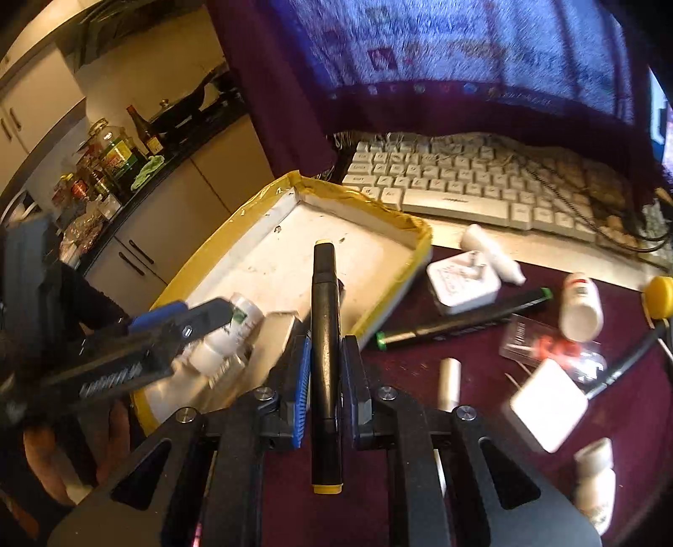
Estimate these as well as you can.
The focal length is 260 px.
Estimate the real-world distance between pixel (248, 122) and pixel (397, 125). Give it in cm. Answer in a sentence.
The actual distance between pixel (248, 122) and pixel (397, 125) is close to 88.9 cm.
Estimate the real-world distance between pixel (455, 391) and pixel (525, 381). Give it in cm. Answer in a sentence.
The actual distance between pixel (455, 391) and pixel (525, 381) is close to 5.7 cm.
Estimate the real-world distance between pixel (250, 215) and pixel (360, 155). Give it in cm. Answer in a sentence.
The actual distance between pixel (250, 215) and pixel (360, 155) is close to 15.0 cm.
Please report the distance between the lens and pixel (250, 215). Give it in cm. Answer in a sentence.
Measured from the camera, pixel (250, 215) is 28.0 cm away.
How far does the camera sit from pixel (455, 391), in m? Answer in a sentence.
Along the camera's viewing axis, pixel (455, 391) is 0.142 m out.
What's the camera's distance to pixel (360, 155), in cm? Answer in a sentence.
The distance between the lens and pixel (360, 155) is 29.0 cm.
